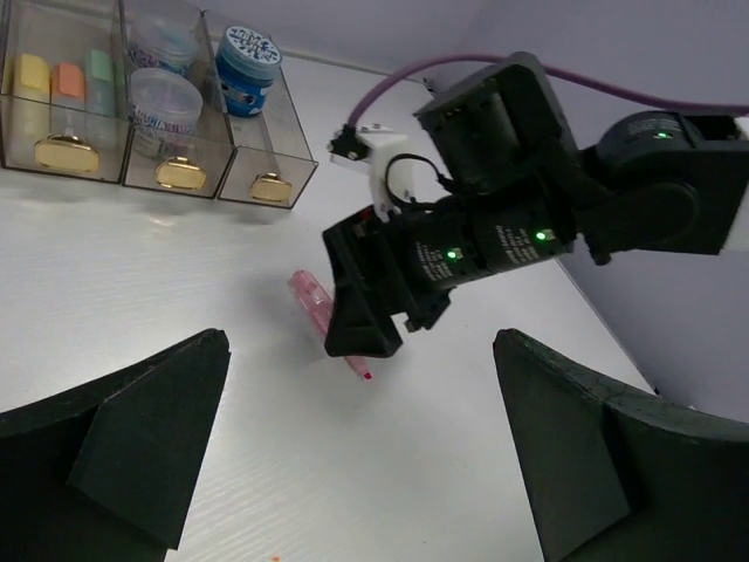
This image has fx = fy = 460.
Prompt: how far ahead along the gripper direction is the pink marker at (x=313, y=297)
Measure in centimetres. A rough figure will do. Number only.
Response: 17

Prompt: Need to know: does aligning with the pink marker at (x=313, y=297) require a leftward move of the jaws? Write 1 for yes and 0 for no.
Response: 1

